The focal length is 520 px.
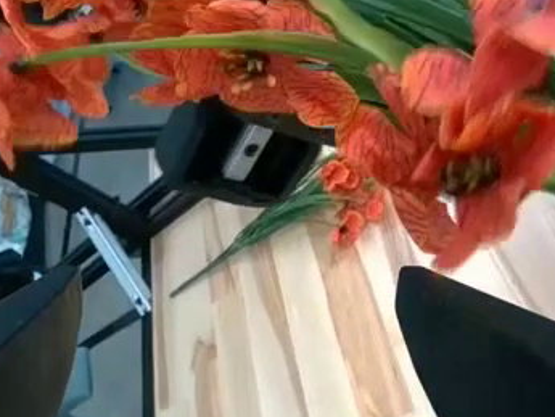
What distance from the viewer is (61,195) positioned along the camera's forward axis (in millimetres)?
624

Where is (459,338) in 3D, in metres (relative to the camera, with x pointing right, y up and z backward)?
(0.029, -0.021, -0.091)

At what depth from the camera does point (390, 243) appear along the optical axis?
0.46 metres

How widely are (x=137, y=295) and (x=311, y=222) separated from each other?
261 mm

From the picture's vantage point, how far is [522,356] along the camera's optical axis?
7.8cm

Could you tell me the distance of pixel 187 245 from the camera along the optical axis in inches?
25.67

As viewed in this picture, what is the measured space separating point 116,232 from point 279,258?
0.26 m

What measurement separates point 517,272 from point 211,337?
0.991ft

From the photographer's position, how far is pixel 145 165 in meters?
0.79

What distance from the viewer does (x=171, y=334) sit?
0.60m

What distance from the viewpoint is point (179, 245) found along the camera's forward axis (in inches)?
26.09

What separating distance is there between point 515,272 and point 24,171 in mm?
514

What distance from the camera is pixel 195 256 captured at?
2.073 feet

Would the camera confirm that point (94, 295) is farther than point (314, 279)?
Yes

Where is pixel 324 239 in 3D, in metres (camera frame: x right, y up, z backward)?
(0.042, -0.029, -0.510)

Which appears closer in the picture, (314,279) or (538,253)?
(538,253)

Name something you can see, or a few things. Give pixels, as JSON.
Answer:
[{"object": "blooms", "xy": [448, 129]}]

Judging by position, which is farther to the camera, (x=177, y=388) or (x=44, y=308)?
(x=177, y=388)
